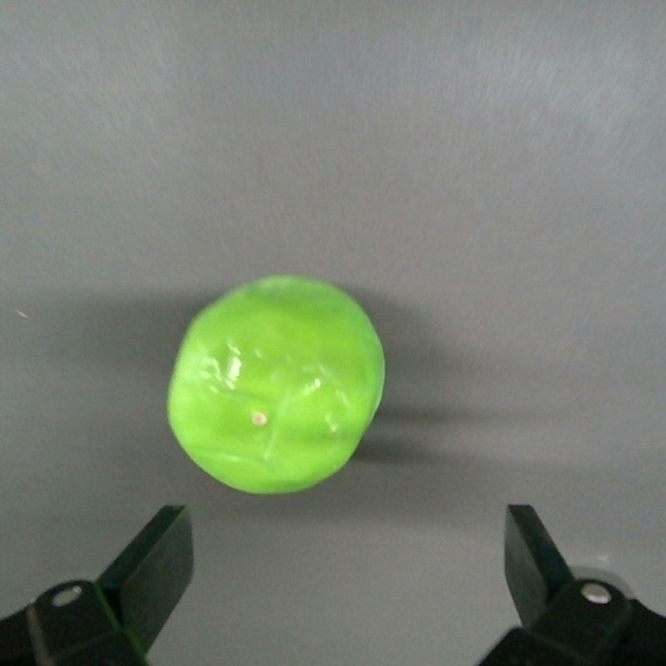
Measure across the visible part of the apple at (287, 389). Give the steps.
Real span ~ 6.7 cm
Edges: (185, 338), (367, 429)
Apparent span = sqrt((367 - 185)**2 + (429 - 338)**2) = 203 px
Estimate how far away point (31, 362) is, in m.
0.239
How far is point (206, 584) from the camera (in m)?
0.265
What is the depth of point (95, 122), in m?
0.213
